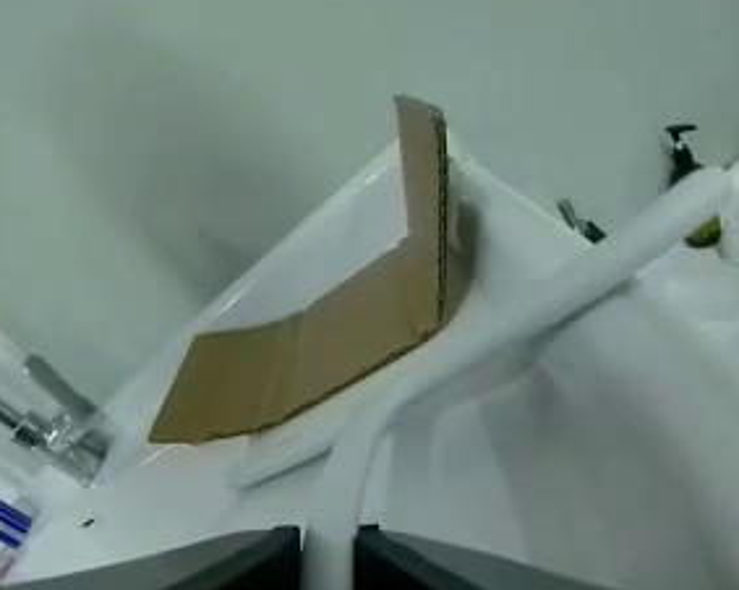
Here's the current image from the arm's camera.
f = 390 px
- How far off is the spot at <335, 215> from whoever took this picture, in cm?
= 30.4
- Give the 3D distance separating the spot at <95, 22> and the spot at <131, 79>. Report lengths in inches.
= 3.6
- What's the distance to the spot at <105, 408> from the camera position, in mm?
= 394
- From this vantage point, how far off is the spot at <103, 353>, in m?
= 0.597
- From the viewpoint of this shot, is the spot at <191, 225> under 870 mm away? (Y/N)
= Y.
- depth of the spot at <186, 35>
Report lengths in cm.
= 40.0
